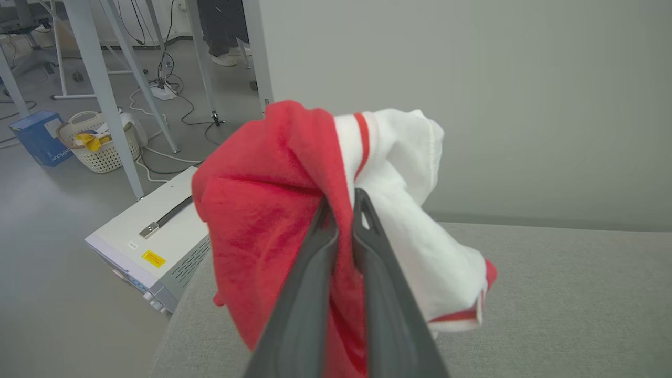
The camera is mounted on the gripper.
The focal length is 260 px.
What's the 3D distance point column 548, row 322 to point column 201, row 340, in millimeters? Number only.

377

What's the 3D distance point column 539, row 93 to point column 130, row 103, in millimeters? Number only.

1766

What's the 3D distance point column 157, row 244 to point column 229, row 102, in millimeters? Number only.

1036

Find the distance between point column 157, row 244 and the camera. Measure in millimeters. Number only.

544

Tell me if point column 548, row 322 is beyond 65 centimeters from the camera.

No.

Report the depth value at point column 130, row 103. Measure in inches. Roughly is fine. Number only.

54

